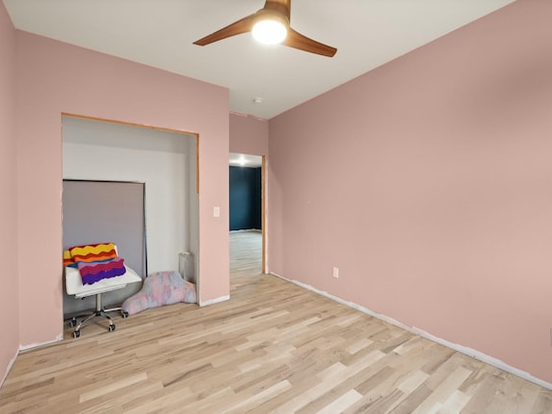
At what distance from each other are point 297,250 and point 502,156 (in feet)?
8.79

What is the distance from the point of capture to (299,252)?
3.99 metres

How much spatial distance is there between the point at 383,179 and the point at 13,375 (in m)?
3.51

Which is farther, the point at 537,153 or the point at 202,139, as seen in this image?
the point at 202,139

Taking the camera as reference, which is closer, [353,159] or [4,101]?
[4,101]

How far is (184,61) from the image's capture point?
273 centimetres

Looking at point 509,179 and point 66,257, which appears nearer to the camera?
point 509,179

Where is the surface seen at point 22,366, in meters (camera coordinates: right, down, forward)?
(-1.94, 1.22, 2.03)

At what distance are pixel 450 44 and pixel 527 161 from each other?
116cm

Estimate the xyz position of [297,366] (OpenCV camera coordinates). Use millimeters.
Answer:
(164, 1225, 2033)

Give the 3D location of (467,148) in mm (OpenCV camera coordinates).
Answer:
(1566, -479, 2155)

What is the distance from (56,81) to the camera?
2384 millimetres

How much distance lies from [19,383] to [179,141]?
282cm

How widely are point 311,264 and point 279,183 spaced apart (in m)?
1.40

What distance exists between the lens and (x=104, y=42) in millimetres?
2409

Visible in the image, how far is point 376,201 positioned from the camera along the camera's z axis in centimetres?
287

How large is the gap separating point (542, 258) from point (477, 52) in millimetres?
1617

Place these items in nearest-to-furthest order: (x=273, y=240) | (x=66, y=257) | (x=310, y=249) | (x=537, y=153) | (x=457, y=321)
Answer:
(x=537, y=153)
(x=457, y=321)
(x=66, y=257)
(x=310, y=249)
(x=273, y=240)

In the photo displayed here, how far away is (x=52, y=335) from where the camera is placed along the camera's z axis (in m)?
2.35

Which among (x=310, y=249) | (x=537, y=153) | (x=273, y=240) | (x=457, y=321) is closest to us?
(x=537, y=153)

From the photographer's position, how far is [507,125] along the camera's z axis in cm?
194

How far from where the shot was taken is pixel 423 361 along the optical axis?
210cm

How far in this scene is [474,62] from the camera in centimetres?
210
